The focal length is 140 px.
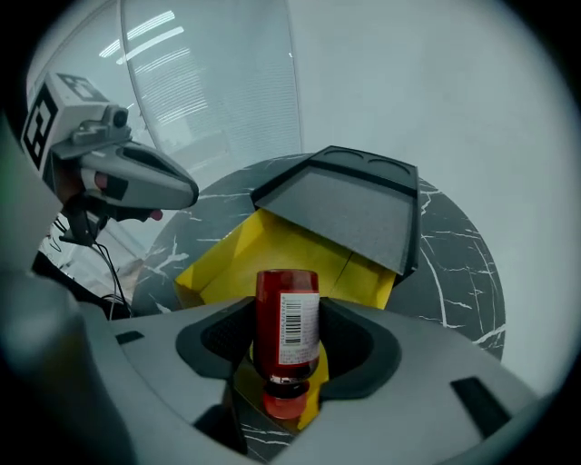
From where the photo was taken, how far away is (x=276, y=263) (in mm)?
190

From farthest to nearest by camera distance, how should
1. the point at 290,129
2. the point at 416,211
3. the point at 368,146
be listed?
the point at 290,129, the point at 368,146, the point at 416,211

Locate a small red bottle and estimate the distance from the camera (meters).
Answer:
(287,326), 0.070 meters

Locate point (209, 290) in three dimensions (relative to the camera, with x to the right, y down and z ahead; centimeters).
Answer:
(-11.9, 8.6, 17.2)

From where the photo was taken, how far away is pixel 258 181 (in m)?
0.395

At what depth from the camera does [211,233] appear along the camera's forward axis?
260 mm

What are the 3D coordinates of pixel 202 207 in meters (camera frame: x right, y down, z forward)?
(-0.247, -0.066, 0.342)

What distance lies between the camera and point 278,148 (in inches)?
40.36

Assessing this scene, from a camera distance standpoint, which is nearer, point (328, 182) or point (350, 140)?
point (328, 182)

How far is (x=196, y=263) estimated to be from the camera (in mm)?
156

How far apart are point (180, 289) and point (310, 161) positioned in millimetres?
308

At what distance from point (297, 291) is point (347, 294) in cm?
10.1

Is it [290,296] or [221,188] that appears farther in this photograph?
[221,188]

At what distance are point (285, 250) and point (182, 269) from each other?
19.0cm

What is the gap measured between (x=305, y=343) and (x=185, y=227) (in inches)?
14.17

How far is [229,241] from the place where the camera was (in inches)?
7.31

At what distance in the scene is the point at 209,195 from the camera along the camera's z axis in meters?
0.384

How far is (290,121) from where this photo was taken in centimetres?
89.0
